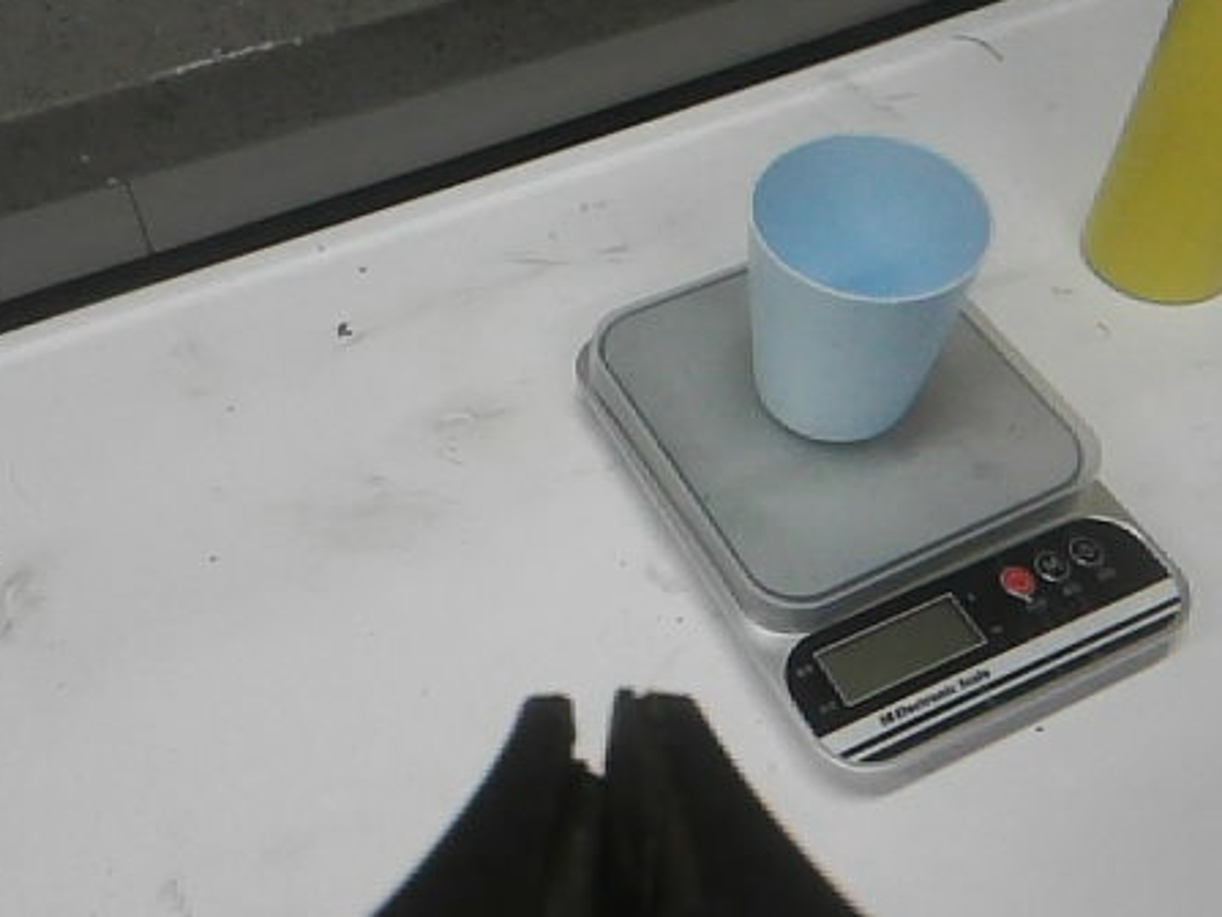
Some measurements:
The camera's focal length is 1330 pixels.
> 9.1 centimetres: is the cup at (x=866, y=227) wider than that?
no
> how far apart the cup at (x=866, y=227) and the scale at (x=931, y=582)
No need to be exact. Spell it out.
twelve centimetres
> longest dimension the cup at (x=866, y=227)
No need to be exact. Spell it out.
ten centimetres
